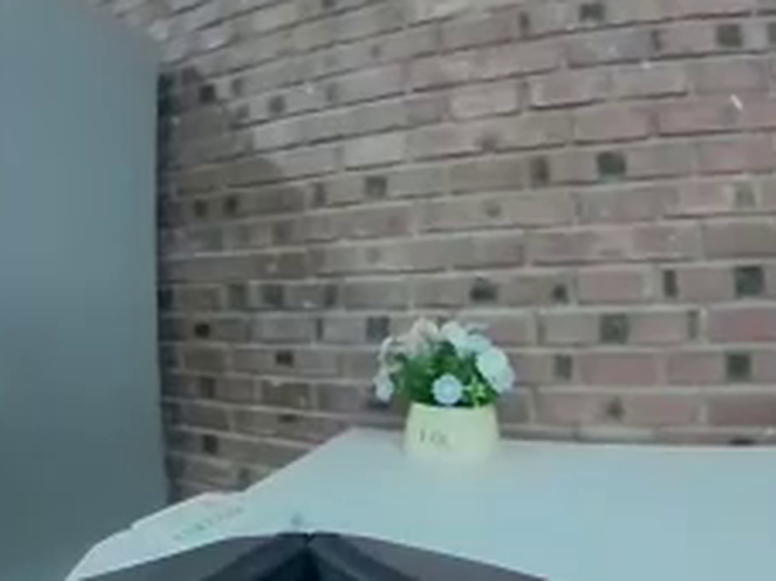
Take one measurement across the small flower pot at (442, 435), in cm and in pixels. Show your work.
True size ~ 11.8 cm
Opposite edges: (404, 431), (497, 435)
Size in pixels = sqrt((497 - 404)**2 + (435 - 431)**2) = 93 px
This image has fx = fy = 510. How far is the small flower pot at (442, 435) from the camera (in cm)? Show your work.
Distance from the camera = focal length * true size / size in pixels = 510 * 11.8 / 93 = 64.7 cm
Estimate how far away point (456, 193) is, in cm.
75.4
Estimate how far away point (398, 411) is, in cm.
79.3
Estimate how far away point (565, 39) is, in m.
0.678
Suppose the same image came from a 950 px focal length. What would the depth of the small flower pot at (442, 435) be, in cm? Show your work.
Distance from the camera = focal length * true size / size in pixels = 950 * 11.8 / 93 = 120.5 cm
